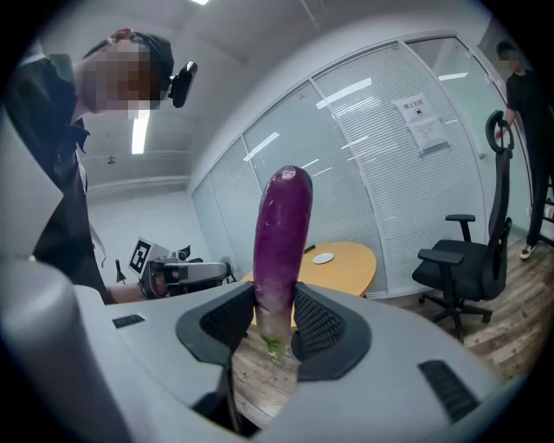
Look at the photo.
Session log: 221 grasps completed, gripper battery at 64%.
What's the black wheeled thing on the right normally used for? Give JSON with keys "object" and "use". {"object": "office chair", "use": "sitting at a desk or table"}
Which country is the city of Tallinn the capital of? Estonia
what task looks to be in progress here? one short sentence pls The gripper is holding a purple eggplant, likely as part of a pick-and-place task.
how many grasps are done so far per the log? 221 grasps
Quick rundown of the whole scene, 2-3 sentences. A gripper holds a purple eggplant upright between its dark jaws in an office-like room. Behind it are a rounded wooden table with a white round item on it, a black office chair and glass partitions with blinds. One person in dark clothing leans in on the left, and another stands at the far right.
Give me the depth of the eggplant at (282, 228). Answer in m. 0.10
